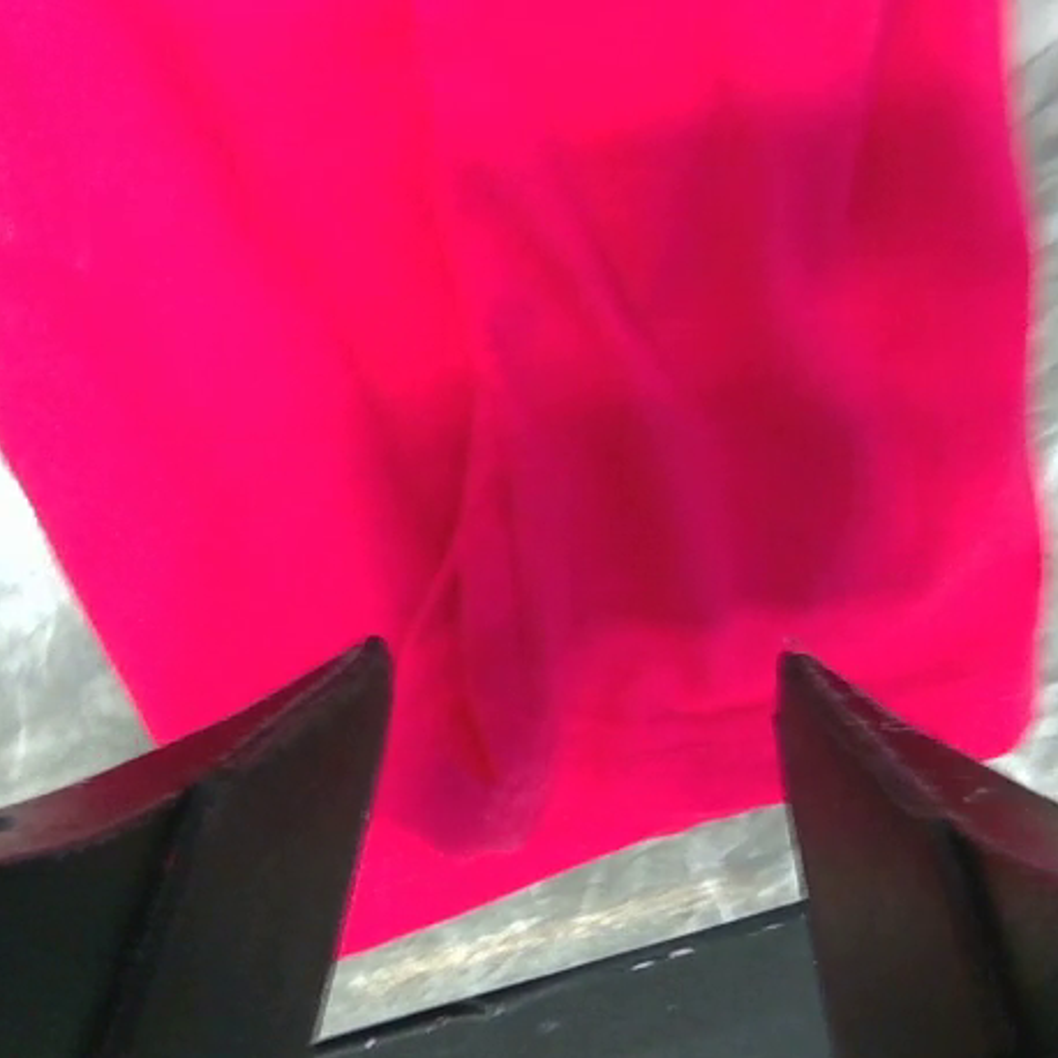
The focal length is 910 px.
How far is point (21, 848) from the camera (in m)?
0.07
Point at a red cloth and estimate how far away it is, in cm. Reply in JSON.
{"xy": [555, 345], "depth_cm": 16.8}
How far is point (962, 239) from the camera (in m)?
0.18
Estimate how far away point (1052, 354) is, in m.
0.20
